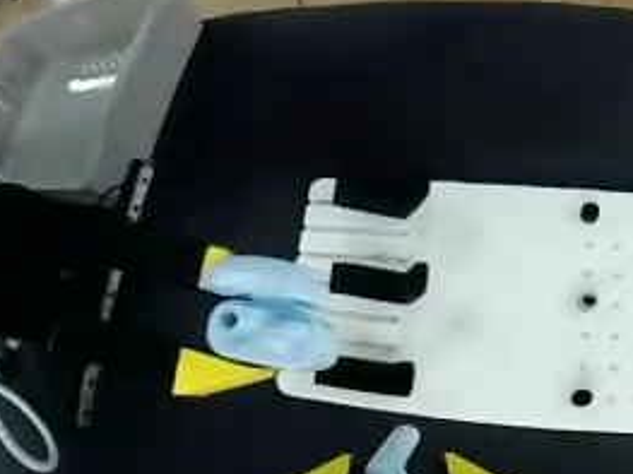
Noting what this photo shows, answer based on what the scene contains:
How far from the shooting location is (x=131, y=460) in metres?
0.369

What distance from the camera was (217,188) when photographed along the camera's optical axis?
0.423 metres

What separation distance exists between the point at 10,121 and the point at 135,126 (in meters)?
0.315

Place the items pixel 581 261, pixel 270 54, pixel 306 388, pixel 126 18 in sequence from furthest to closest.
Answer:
1. pixel 126 18
2. pixel 270 54
3. pixel 306 388
4. pixel 581 261

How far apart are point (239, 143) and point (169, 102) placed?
0.108 m

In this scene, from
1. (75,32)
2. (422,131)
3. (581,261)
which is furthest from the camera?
(75,32)

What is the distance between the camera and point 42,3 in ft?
7.882

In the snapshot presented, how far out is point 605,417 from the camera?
256mm

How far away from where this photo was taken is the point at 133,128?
1.425 feet

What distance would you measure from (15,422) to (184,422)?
0.739 feet

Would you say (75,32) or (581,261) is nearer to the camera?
(581,261)

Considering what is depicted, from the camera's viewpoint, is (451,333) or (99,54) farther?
(99,54)

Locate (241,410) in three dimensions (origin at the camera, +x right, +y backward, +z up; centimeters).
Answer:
(-5.6, -34.8, -12.2)

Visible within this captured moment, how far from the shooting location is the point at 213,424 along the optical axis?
1.156 feet

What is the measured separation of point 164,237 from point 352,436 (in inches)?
7.07

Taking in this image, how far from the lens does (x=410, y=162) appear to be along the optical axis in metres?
0.368

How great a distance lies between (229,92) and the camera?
45.9 centimetres

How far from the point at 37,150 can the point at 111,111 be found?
239 millimetres

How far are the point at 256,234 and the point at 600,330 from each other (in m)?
0.256

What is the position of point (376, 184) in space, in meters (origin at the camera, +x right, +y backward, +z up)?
(0.039, -0.330, 0.035)

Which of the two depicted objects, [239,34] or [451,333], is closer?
[451,333]

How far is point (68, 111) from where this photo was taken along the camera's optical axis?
0.559m

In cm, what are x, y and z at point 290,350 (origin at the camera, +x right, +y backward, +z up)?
(-1.1, -18.9, -4.2)
